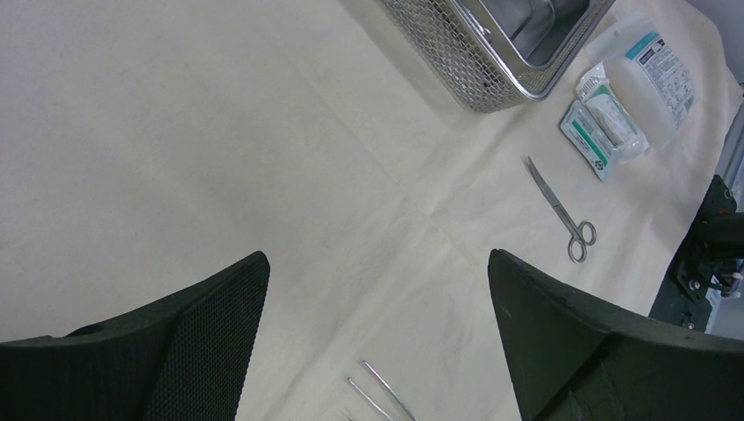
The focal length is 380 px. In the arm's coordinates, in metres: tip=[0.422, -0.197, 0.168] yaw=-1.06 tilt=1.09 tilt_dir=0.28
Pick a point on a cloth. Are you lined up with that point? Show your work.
Cloth: at (228, 127)
Spot straight below the gripper: (298, 266)
Offset right in the picture ≈ -0.055 m
Offset up in the picture ≈ 0.095 m
Picture right, in the arm's axes = (cos(yaw), sin(yaw)) = (cos(-1.06), sin(-1.06)) = (0.489, -0.872)
Picture up, in the arm's axes = (-sin(yaw), cos(yaw)) = (0.872, 0.489)
Move = offset right × picture right + offset up × picture up = -0.055 × (0.489, -0.872) + 0.095 × (0.872, 0.489) = (0.056, 0.094) m
Goal = tip + move = (0.422, -0.197) + (0.056, 0.094) = (0.478, -0.103) m
Length of the move = √(0.056² + 0.094²) = 0.109 m
Lined up (within 0.02 m)? 0.109 ≥ 0.02, so no
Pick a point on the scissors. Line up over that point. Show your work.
Scissors: at (580, 240)
Spot straight below the gripper: (298, 266)
Offset right in the picture ≈ 0.314 m
Offset up in the picture ≈ 0.033 m
Picture right, in the arm's axes = (cos(yaw), sin(yaw)) = (cos(-1.06), sin(-1.06)) = (0.489, -0.872)
Picture up, in the arm's axes = (-sin(yaw), cos(yaw)) = (0.872, 0.489)
Move = offset right × picture right + offset up × picture up = 0.314 × (0.489, -0.872) + 0.033 × (0.872, 0.489) = (0.182, -0.258) m
Goal = tip + move = (0.422, -0.197) + (0.182, -0.258) = (0.604, -0.455) m
Length of the move = √(0.182² + (-0.258)²) = 0.316 m
Lined up before the move (within 0.02 m)? 0.316 ≥ 0.02, so no
